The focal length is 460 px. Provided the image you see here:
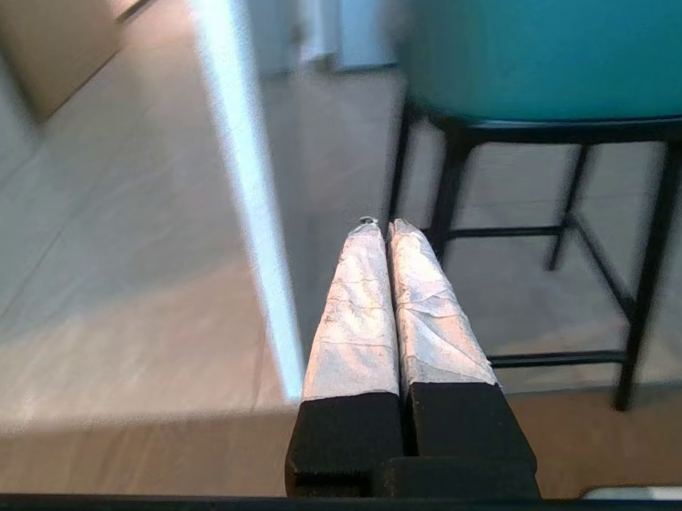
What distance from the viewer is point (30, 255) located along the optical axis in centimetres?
123.9

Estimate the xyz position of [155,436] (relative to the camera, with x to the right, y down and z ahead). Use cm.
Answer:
(-32.9, 32.4, 81.9)

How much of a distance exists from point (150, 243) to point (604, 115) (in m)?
1.12

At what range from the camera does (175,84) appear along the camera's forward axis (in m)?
2.16

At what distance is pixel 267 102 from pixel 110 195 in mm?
1098

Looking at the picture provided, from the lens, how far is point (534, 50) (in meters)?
0.40

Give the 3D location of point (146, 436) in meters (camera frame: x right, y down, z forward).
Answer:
(-0.347, 0.324, 0.821)

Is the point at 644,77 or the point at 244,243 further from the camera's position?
the point at 244,243

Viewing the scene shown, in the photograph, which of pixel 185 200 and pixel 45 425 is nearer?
pixel 45 425

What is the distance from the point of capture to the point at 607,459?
0.75 meters

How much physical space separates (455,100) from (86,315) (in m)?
0.96

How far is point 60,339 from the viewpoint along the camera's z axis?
3.297ft

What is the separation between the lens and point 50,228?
133.2cm

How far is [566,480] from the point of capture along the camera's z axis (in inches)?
28.59

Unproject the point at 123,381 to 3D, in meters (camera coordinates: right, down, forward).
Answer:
(-0.429, 0.250, 0.911)

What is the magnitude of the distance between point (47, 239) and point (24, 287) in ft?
0.65

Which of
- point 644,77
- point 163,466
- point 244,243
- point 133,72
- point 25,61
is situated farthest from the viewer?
point 133,72

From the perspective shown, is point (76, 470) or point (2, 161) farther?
point (2, 161)

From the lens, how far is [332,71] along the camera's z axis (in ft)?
6.97

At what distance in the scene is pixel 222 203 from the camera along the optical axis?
1388 mm

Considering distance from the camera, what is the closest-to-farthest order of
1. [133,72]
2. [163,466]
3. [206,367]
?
[163,466], [206,367], [133,72]

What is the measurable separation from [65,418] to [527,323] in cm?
93.8

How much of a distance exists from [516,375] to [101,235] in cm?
112.3
